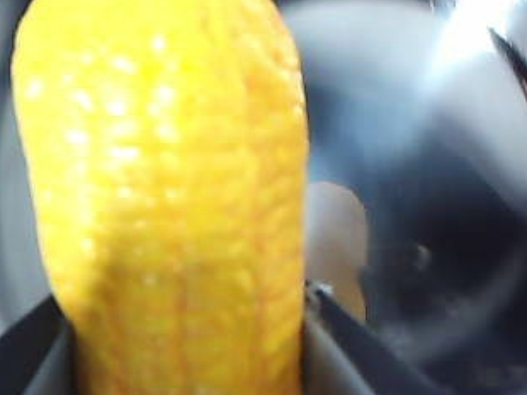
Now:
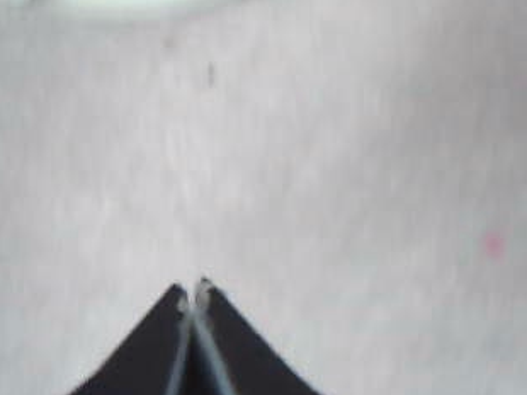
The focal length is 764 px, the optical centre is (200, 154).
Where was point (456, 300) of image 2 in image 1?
out of view
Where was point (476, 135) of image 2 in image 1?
out of view
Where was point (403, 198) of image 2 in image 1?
out of view
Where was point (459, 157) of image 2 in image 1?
out of view
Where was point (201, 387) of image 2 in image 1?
on the gripper
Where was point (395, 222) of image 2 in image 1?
out of view
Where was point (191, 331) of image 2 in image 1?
on the gripper
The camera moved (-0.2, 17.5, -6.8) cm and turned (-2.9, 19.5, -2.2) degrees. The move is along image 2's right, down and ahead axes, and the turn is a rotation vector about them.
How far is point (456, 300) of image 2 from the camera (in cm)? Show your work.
Same point in image 1: out of view, so can't triangulate
Depth by eye: about 36.8 cm
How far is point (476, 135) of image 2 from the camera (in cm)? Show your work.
Same point in image 1: out of view, so can't triangulate
Depth by eye: about 37.8 cm
